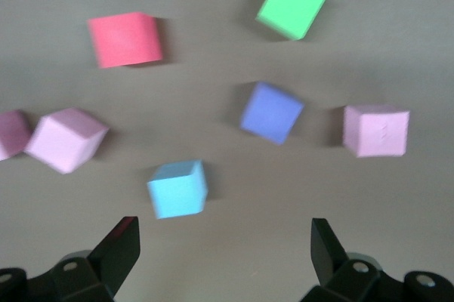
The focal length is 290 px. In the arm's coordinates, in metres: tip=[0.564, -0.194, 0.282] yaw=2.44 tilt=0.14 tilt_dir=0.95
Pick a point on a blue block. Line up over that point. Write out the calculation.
Blue block: at (272, 111)
Going straight down, the gripper lands at: (234, 122)
Error right in the picture ≈ 0.051 m
Error up in the picture ≈ 0.028 m
Picture right, in the arm's axes = (cos(yaw), sin(yaw)) = (cos(2.44), sin(2.44)) = (-0.764, 0.645)
Picture up, in the arm's axes = (-sin(yaw), cos(yaw)) = (-0.645, -0.764)
Move = error right × picture right + error up × picture up = 0.051 × (-0.764, 0.645) + 0.028 × (-0.645, -0.764) = (-0.057, 0.012) m
New position = tip + move = (0.564, -0.194) + (-0.057, 0.012) = (0.507, -0.182) m
Length of the move = √((-0.057)² + 0.012²) = 0.058 m
Already lined up (within 0.02 m)? 0.058 ≥ 0.02, so no
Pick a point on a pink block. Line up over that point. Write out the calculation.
Pink block: at (124, 38)
Going straight down, the gripper lands at: (234, 122)
Error right in the picture ≈ -0.130 m
Error up in the picture ≈ 0.124 m
Picture right, in the arm's axes = (cos(yaw), sin(yaw)) = (cos(2.44), sin(2.44)) = (-0.764, 0.645)
Picture up, in the arm's axes = (-sin(yaw), cos(yaw)) = (-0.645, -0.764)
Move = error right × picture right + error up × picture up = -0.130 × (-0.764, 0.645) + 0.124 × (-0.645, -0.764) = (0.019, -0.179) m
New position = tip + move = (0.564, -0.194) + (0.019, -0.179) = (0.583, -0.373) m
Length of the move = √(0.019² + (-0.179)²) = 0.180 m
Already lined up (within 0.02 m)? 0.180 ≥ 0.02, so no
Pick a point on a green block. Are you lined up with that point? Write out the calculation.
Green block: at (291, 5)
Going straight down, the gripper lands at: (234, 122)
Error right in the picture ≈ 0.074 m
Error up in the picture ≈ 0.157 m
Picture right, in the arm's axes = (cos(yaw), sin(yaw)) = (cos(2.44), sin(2.44)) = (-0.764, 0.645)
Picture up, in the arm's axes = (-sin(yaw), cos(yaw)) = (-0.645, -0.764)
Move = error right × picture right + error up × picture up = 0.074 × (-0.764, 0.645) + 0.157 × (-0.645, -0.764) = (-0.158, -0.072) m
New position = tip + move = (0.564, -0.194) + (-0.158, -0.072) = (0.406, -0.266) m
Length of the move = √((-0.158)² + (-0.072)²) = 0.174 m
Lined up (within 0.02 m)? 0.174 ≥ 0.02, so no
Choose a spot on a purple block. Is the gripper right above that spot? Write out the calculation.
Purple block: at (374, 127)
Going straight down, the gripper lands at: (234, 122)
Error right in the picture ≈ 0.188 m
Error up in the picture ≈ 0.002 m
Picture right, in the arm's axes = (cos(yaw), sin(yaw)) = (cos(2.44), sin(2.44)) = (-0.764, 0.645)
Picture up, in the arm's axes = (-sin(yaw), cos(yaw)) = (-0.645, -0.764)
Move = error right × picture right + error up × picture up = 0.188 × (-0.764, 0.645) + 0.002 × (-0.645, -0.764) = (-0.145, 0.120) m
New position = tip + move = (0.564, -0.194) + (-0.145, 0.120) = (0.419, -0.074) m
Length of the move = √((-0.145)² + 0.120²) = 0.188 m
Lined up (within 0.02 m)? 0.188 ≥ 0.02, so no
